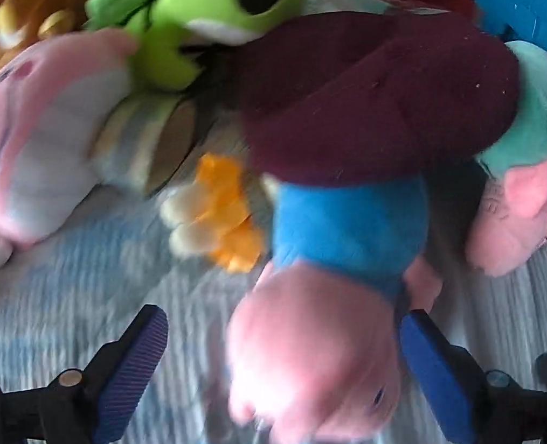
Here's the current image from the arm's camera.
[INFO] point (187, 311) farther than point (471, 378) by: 5 inches
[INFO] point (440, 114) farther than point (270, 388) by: 1 inch
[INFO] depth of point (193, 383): 7 inches
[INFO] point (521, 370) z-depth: 7 inches
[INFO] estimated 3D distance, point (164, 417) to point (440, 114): 9 inches
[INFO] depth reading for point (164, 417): 7 inches
